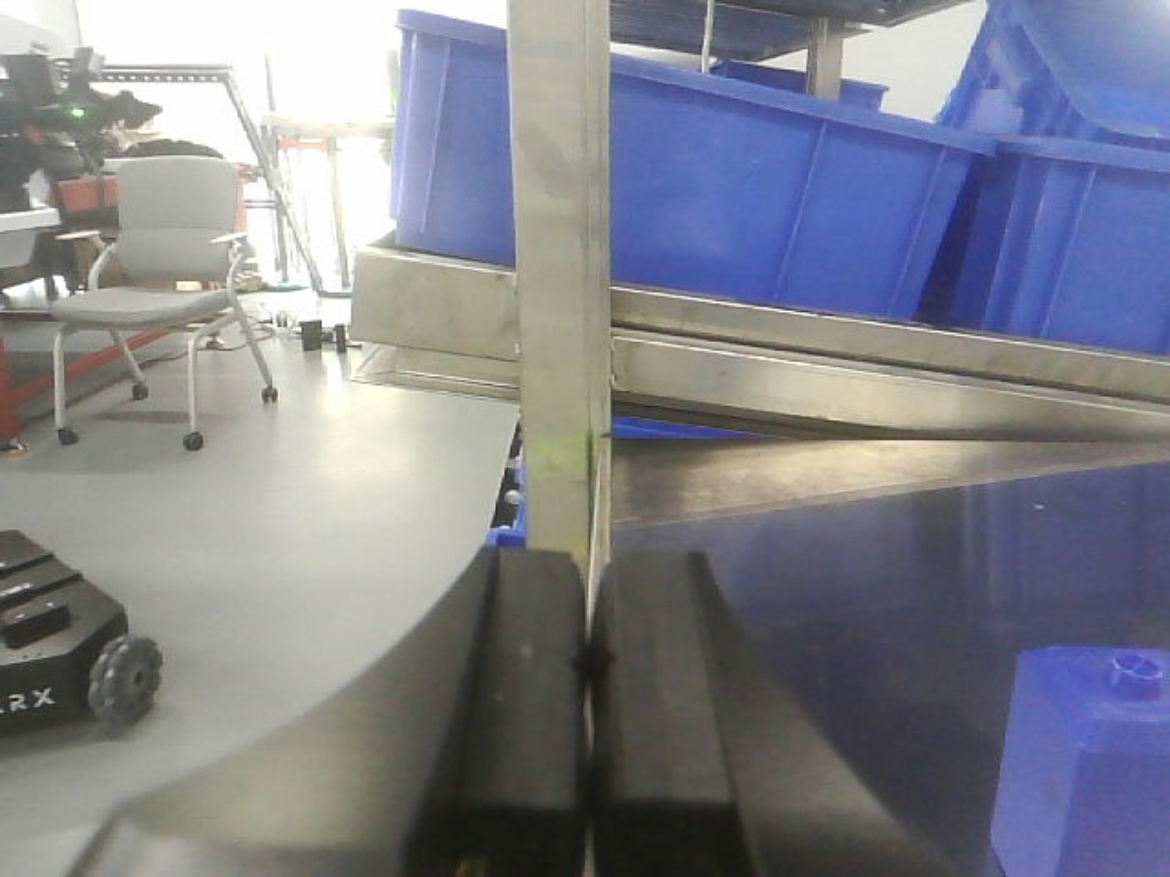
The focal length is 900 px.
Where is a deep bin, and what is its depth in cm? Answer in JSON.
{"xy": [1066, 264], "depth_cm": 66.6}
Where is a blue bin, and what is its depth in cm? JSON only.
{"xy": [765, 196], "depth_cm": 69.9}
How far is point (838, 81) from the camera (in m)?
1.045
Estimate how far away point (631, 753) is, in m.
0.076
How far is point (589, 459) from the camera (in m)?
0.633
